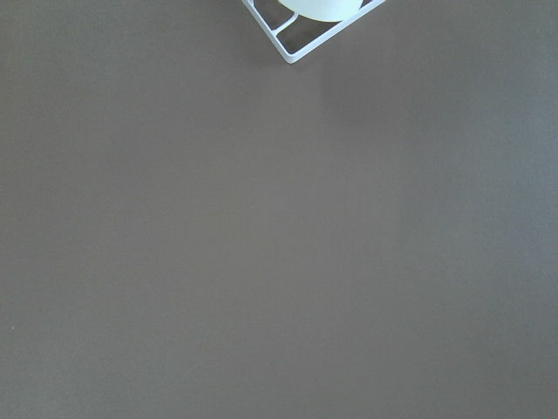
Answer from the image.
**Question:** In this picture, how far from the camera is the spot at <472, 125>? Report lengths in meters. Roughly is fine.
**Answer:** The spot at <472, 125> sits about 0.34 meters away.

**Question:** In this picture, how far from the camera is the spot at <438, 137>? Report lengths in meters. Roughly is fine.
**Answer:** The spot at <438, 137> sits about 0.34 meters away.

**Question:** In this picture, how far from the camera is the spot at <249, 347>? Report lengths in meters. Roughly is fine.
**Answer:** The spot at <249, 347> sits about 0.33 meters away.

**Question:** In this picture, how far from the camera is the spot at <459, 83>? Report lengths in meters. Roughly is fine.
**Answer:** The spot at <459, 83> sits about 0.34 meters away.

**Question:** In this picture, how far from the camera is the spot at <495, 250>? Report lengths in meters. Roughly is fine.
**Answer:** The spot at <495, 250> sits about 0.34 meters away.

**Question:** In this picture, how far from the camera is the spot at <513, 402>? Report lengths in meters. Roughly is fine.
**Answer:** The spot at <513, 402> sits about 0.33 meters away.

